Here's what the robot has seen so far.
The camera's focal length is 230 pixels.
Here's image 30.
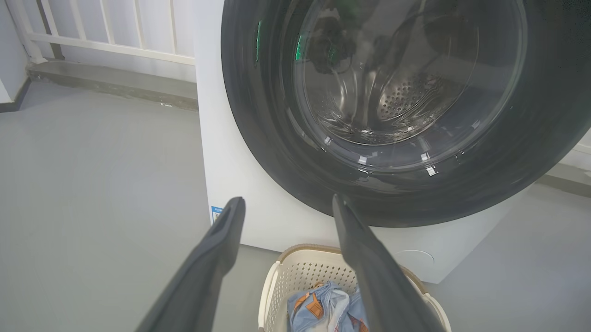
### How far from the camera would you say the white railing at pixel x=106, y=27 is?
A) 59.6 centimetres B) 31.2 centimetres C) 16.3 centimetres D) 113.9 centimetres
D

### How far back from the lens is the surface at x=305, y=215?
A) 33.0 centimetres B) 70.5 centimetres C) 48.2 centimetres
C

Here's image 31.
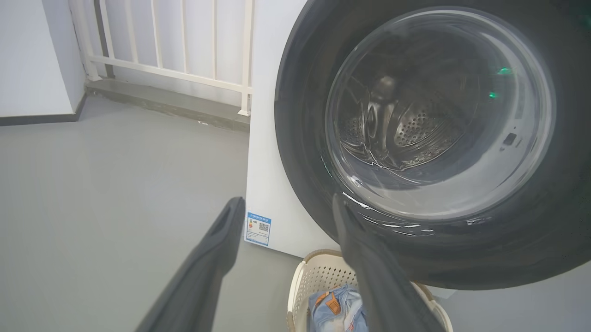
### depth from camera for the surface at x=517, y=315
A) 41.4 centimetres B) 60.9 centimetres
B

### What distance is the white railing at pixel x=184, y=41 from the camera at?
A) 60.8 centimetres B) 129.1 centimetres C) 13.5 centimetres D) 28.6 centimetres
B

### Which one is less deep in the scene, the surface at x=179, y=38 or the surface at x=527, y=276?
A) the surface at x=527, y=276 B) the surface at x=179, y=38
A

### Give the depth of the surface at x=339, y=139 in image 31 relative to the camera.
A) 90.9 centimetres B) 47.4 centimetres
B

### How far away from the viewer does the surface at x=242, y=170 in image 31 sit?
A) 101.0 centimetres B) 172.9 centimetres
A

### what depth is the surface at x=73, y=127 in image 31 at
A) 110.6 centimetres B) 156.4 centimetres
A

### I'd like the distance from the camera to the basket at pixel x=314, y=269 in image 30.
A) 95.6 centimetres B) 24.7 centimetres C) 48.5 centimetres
C

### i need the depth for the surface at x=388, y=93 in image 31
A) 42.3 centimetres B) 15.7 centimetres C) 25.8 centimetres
A

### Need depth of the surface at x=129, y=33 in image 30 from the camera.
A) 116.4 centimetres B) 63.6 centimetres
A

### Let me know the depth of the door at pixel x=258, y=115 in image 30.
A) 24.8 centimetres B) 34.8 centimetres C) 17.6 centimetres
B

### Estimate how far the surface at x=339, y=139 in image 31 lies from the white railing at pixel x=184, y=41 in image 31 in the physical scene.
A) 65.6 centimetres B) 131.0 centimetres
B

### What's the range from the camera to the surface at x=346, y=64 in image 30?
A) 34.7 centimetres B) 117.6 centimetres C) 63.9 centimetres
A

